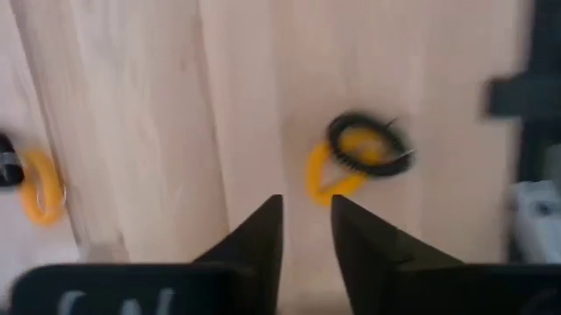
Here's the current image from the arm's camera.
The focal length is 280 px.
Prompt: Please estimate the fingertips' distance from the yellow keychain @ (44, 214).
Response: 24.5 cm

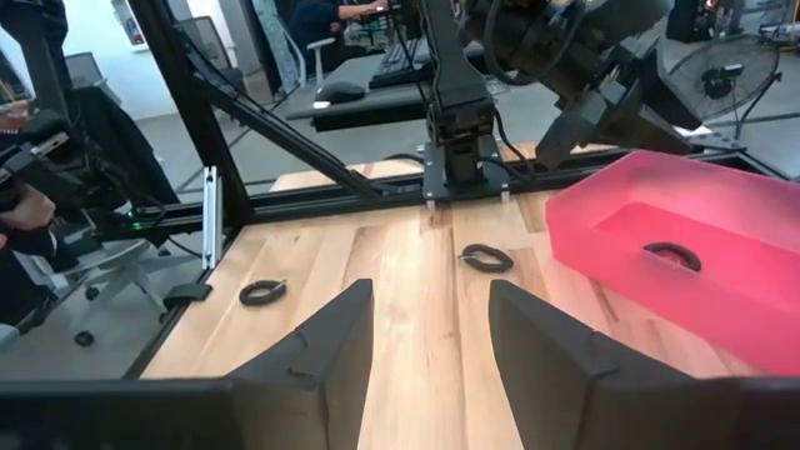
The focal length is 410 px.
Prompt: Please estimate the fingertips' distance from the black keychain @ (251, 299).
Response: 42.3 cm

